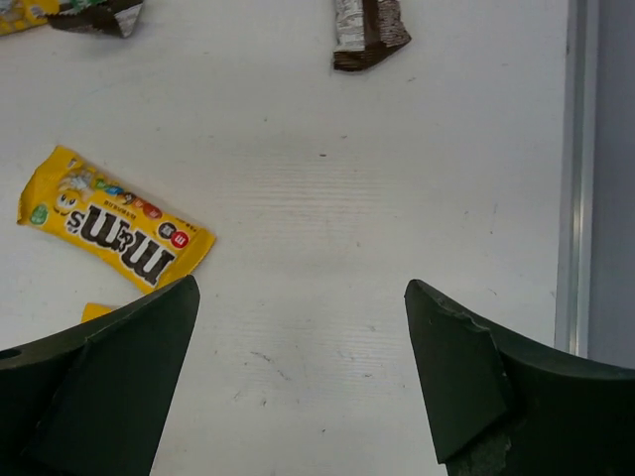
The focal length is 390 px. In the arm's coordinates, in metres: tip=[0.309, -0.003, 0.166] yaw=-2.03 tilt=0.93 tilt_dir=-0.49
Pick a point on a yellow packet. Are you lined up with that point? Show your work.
Yellow packet: at (69, 200)
Spot straight below the gripper: (303, 273)
Gap right in the picture ≈ -0.165 m
Gap up in the picture ≈ 0.051 m
Picture right, in the arm's axes = (cos(yaw), sin(yaw)) = (cos(-2.03), sin(-2.03)) = (-0.443, -0.896)
Picture up, in the arm's axes = (-sin(yaw), cos(yaw)) = (0.896, -0.443)
Move = gap right · picture right + gap up · picture up = -0.165 · (-0.443, -0.896) + 0.051 · (0.896, -0.443) = (0.119, 0.125) m
Goal = tip + move = (0.309, -0.003) + (0.119, 0.125) = (0.428, 0.122) m
Length of the move = √(0.119² + 0.125²) = 0.173 m
Lined up (within 0.02 m)? 0.173 ≥ 0.02, so no
